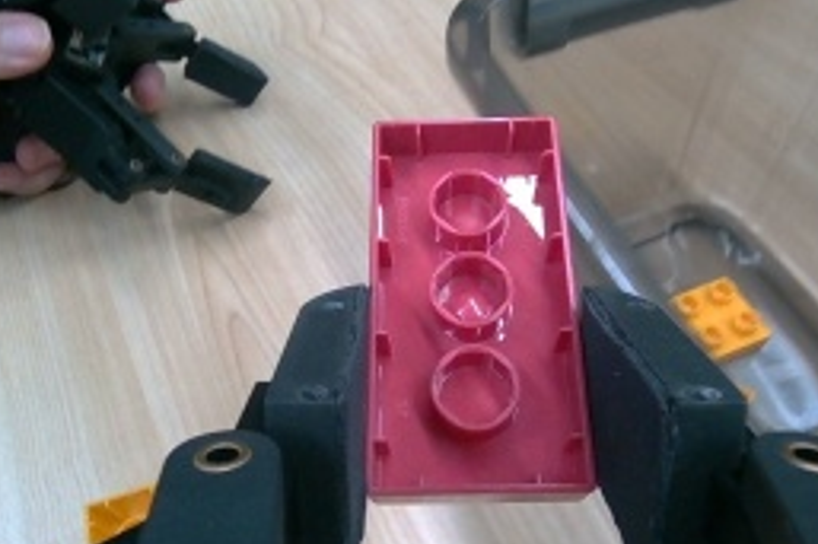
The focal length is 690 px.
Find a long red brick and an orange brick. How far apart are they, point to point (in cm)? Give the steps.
Long red brick: pixel (475, 303), depth ~ 10.9 cm
Orange brick: pixel (720, 313), depth ~ 28.0 cm
Offset across the image ~ 11.4 cm
Depth offset = 28.0 - 10.9 = 17.1 cm
Straight-line distance = sqrt(offset across the image**2 + depth offset**2) = sqrt(11.4**2 + 17.1**2) = 20.6 cm
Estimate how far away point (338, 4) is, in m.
0.441
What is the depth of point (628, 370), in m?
0.081
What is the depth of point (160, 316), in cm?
31.0
